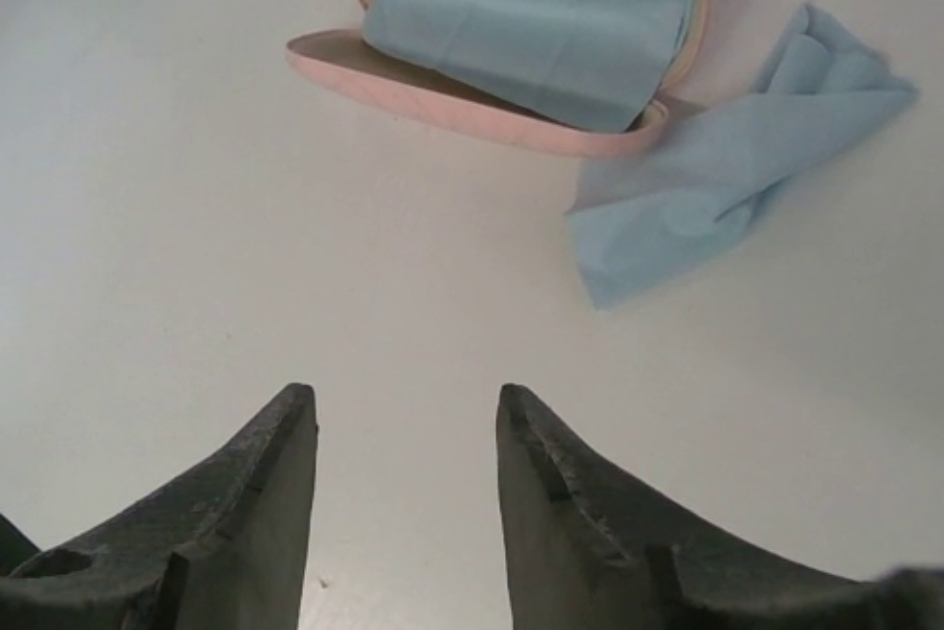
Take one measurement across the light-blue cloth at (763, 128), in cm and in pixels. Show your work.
Actual size ≈ 12.7 cm
Edges: (578, 261), (871, 52)
Apparent size = sqrt((871 - 578)^2 + (261 - 52)^2) = 360 px
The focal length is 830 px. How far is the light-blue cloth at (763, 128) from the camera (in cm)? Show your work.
Depth = focal length * actual size / apparent size = 830 * 12.7 / 360 = 29.3 cm
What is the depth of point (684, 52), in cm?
30.5
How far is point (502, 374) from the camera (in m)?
0.32
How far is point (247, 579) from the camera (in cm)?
8.3
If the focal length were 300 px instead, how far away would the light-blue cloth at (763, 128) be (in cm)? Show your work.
Depth = focal length * actual size / apparent size = 300 * 12.7 / 360 = 10.6 cm
